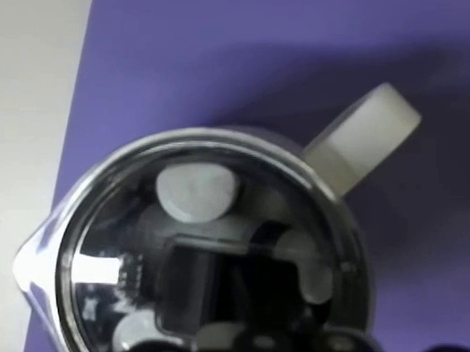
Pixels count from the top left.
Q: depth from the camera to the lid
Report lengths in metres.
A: 0.189 meters
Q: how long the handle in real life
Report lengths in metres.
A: 0.030 meters
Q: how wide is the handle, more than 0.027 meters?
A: No
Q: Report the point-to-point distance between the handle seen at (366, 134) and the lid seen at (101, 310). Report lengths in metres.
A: 0.085 meters
